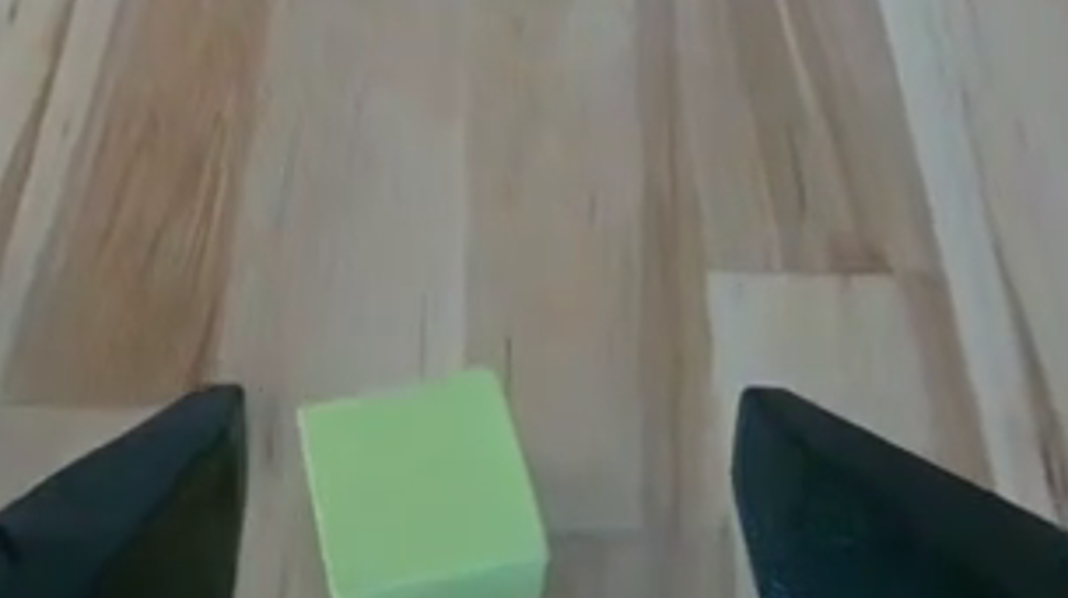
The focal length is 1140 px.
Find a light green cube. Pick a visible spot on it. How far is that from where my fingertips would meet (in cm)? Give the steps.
Where the fingertips would meet: at (512, 445), depth ≈ 11.0 cm
Light green cube: at (425, 508), depth ≈ 15.8 cm
Forward = object depth − fingertip depth = 15.8 − 11.0 = 4.8 cm
Right of the fingertips ≈ -0.8 cm
Down from the fingertips ≈ 1.7 cm
Total distance = √(forward² + right² + down²) = √(4.8² + (-0.8)² + 1.7²) = 5.2 cm
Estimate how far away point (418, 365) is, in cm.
20.3
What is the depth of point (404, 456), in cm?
16.2
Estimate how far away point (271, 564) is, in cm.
18.4
